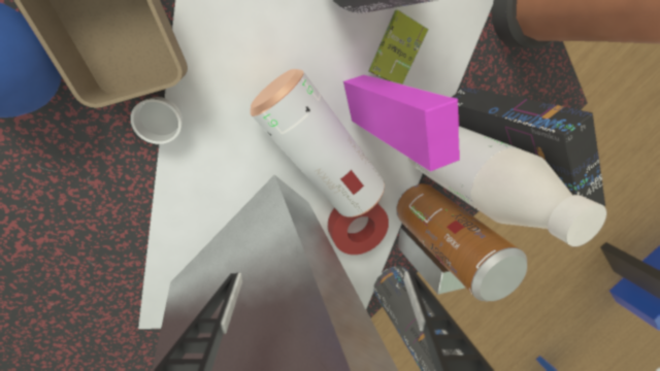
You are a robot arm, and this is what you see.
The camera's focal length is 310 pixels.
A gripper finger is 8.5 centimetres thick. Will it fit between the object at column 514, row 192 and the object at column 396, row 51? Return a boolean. False
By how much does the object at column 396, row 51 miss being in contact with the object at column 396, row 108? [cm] 0.5 centimetres.
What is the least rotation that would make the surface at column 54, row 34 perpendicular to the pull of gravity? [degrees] 90°.
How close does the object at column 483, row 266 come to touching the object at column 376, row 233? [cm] 1.6 centimetres.
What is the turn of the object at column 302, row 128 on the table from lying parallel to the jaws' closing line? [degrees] 53°.
